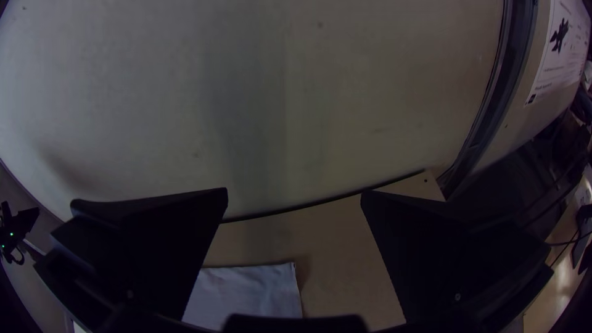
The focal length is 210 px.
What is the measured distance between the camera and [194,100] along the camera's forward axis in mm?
216

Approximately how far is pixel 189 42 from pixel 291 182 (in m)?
0.26

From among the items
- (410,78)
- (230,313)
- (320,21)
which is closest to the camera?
(320,21)

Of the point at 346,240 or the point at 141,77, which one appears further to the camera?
the point at 346,240

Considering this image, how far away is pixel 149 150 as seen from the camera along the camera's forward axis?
0.26m

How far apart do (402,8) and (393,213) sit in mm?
199

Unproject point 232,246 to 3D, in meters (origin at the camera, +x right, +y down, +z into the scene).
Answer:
(-0.120, 0.203, 0.359)

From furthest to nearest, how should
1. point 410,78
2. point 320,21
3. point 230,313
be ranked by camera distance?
point 230,313, point 410,78, point 320,21

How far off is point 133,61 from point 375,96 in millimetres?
283

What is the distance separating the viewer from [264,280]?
0.998 feet

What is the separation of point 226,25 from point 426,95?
262 millimetres

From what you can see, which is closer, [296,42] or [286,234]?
[296,42]

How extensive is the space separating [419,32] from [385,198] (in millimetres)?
203

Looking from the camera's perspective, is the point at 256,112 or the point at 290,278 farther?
the point at 290,278

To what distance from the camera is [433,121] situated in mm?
288

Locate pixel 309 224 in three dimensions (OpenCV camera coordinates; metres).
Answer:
(0.026, 0.151, 0.361)

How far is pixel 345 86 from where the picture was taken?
22.8 cm

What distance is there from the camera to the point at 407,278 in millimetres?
60

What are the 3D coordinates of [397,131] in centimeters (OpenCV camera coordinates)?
(15.4, -1.4, 29.3)

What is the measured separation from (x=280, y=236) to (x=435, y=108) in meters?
0.34

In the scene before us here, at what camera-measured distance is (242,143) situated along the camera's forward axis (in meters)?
0.27

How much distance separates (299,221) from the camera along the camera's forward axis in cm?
36.8

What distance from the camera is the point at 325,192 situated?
383 mm
